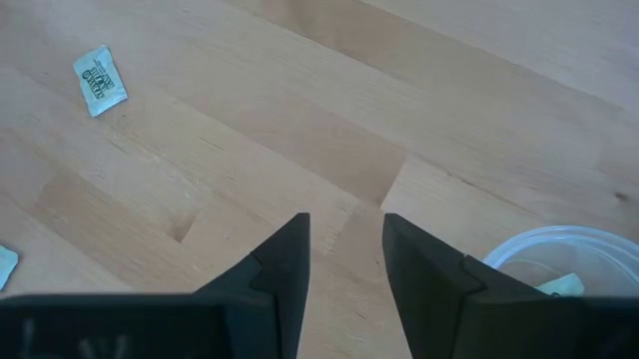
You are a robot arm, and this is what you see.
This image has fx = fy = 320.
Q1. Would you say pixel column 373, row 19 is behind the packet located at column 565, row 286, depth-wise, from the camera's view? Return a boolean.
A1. True

